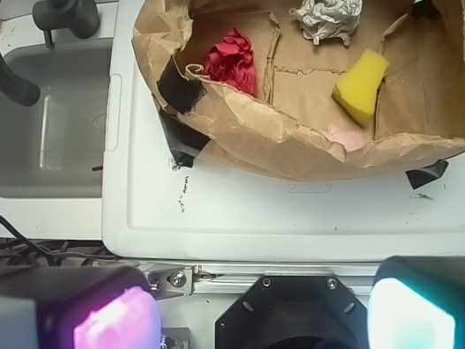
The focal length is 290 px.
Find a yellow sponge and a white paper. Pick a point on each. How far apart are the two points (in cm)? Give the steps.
Yellow sponge: pixel (355, 89), depth ≈ 26.0 cm
White paper: pixel (330, 10), depth ≈ 26.2 cm
Gap in the image plane ≈ 7.9 cm
Depth gap = 26.2 - 26.0 = 0.2 cm
Distance = sqrt(gap in the image plane^2 + depth gap^2) = sqrt(7.9^2 + 0.2^2) = 7.9 cm
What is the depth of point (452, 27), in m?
0.246
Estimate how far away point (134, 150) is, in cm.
30.0
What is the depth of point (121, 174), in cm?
29.7
